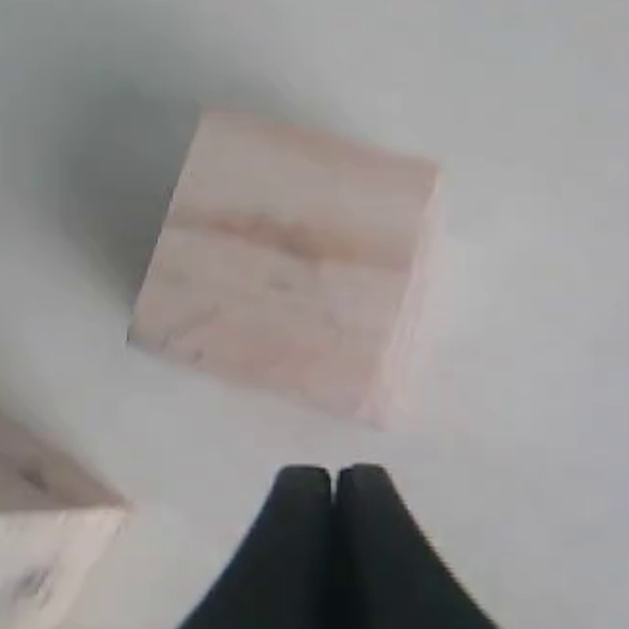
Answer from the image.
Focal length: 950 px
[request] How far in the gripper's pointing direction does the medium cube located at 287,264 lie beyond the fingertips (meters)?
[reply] 0.099
